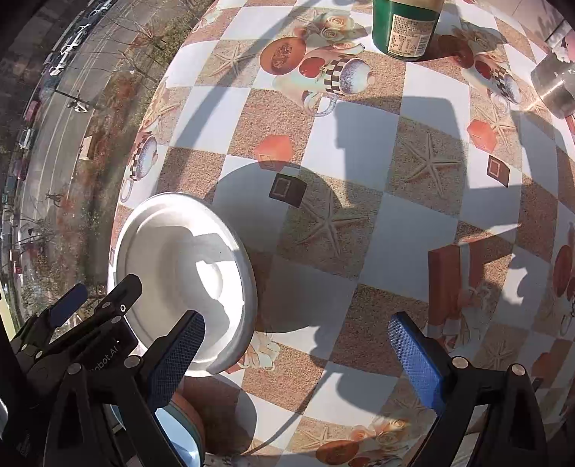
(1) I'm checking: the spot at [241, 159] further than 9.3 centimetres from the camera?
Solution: Yes.
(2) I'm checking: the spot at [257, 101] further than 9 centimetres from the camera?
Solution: Yes.
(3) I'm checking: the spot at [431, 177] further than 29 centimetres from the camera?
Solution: No.
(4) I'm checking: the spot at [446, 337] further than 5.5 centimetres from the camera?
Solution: Yes.
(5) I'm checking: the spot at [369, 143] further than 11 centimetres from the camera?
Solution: Yes.
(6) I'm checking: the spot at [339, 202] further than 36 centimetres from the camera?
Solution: No.
